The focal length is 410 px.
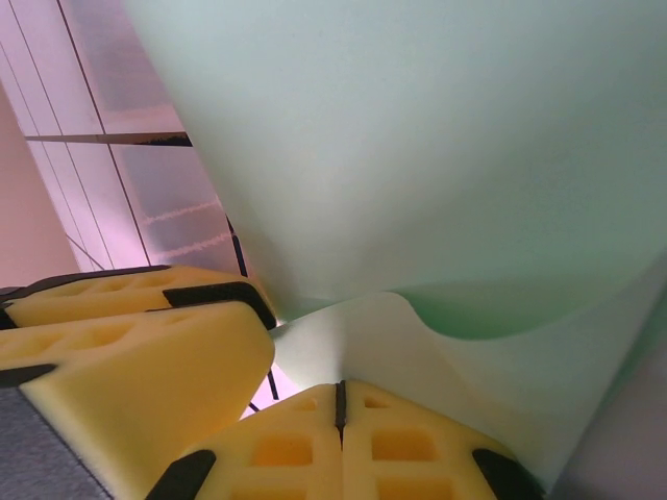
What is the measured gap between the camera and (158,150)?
0.13 metres

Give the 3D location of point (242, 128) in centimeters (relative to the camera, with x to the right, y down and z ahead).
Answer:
(-1.9, -2.6, 8.6)

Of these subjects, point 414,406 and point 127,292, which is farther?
point 127,292

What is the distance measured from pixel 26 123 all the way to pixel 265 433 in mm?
403

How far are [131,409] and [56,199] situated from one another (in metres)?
0.40

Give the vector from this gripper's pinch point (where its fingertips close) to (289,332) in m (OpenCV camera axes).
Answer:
(-0.013, -0.015, 0.011)

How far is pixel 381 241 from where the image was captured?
6.8 cm

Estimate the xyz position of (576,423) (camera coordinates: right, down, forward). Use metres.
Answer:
(0.032, 0.022, 0.053)

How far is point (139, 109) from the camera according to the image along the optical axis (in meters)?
0.13

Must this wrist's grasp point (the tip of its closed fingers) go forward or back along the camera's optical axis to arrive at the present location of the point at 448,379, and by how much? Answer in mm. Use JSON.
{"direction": "back", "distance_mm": 24}

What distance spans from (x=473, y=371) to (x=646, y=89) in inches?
1.67

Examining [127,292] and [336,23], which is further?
[127,292]

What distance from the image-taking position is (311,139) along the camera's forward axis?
0.07 metres

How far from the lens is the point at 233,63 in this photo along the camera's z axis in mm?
79

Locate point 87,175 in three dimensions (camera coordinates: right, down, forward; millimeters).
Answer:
(-142, -46, 236)

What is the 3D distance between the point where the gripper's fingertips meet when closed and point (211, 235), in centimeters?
6.5

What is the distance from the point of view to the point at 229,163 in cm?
9.6

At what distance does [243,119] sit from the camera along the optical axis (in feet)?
0.28

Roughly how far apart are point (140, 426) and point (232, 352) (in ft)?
0.07

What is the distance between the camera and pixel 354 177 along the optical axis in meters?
0.07

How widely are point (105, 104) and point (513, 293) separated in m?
0.17

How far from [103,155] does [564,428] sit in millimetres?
205

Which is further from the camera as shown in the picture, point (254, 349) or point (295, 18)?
point (254, 349)

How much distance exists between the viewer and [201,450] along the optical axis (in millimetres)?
64

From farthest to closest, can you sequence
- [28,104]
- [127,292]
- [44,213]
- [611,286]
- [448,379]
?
[44,213] → [28,104] → [127,292] → [448,379] → [611,286]

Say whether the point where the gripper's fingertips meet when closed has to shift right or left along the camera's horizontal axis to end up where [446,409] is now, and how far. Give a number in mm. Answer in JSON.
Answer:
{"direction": "right", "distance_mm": 18}

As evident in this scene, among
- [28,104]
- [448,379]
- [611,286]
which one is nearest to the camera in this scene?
[611,286]
